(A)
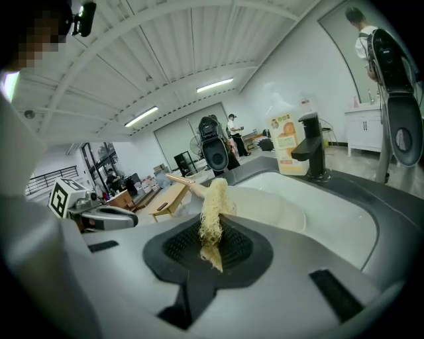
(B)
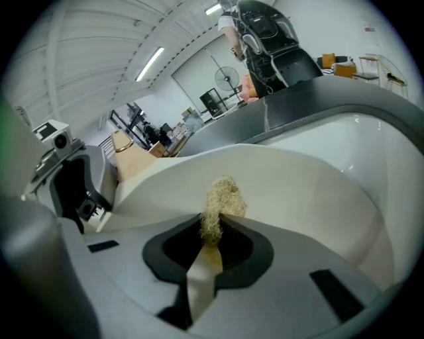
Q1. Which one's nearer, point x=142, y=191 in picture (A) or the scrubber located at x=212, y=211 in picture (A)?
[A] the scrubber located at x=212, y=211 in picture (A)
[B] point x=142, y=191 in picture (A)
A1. [A] the scrubber located at x=212, y=211 in picture (A)

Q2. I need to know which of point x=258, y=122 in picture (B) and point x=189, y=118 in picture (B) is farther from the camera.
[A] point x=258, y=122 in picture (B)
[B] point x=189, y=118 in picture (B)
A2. [B] point x=189, y=118 in picture (B)

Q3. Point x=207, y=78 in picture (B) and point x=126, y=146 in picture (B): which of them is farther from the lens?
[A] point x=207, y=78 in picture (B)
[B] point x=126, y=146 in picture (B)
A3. [A] point x=207, y=78 in picture (B)

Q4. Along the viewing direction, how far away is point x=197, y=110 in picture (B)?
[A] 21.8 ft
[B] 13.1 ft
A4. [B] 13.1 ft

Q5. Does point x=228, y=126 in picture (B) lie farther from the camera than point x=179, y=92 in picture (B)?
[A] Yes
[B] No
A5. [B] No

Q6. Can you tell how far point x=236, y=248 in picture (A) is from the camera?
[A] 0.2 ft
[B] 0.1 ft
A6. [A] 0.2 ft

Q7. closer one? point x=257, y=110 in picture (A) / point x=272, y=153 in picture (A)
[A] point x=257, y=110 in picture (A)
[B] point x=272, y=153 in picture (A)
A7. [B] point x=272, y=153 in picture (A)

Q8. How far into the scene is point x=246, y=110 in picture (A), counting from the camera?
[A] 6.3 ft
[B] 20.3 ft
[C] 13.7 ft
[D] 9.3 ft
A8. [C] 13.7 ft

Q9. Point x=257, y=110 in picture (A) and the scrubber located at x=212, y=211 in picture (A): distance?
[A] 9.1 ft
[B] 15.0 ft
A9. [B] 15.0 ft

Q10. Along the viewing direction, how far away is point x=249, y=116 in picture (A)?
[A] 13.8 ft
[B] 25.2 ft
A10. [A] 13.8 ft

